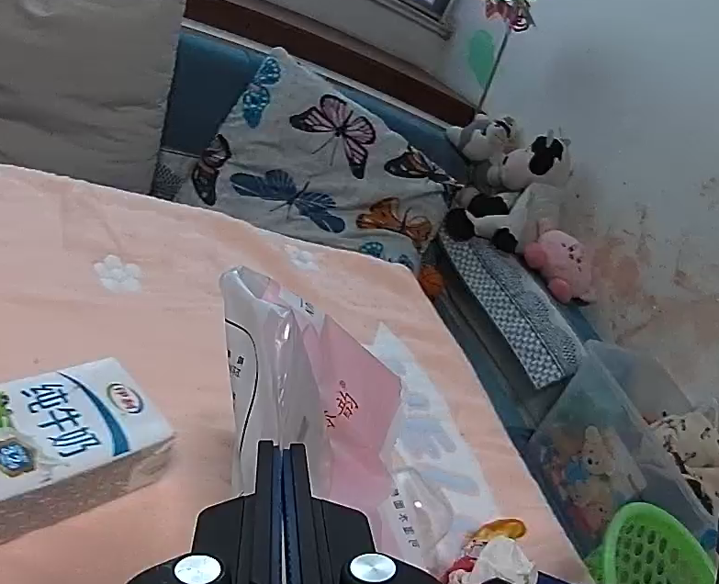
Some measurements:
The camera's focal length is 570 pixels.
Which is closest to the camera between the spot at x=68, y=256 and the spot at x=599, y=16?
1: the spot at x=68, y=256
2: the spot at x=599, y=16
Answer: 1
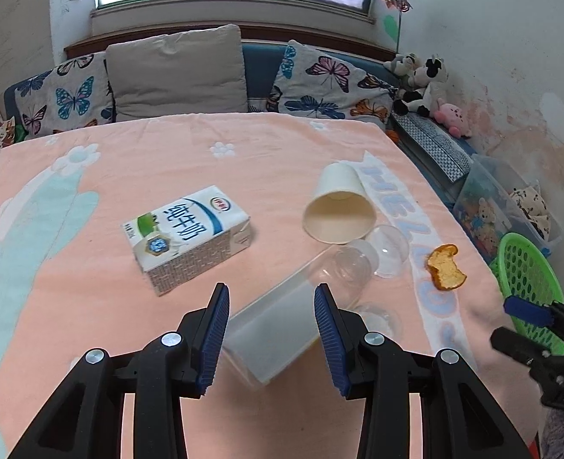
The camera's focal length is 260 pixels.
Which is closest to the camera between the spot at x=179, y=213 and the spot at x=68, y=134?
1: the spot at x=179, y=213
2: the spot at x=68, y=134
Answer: 1
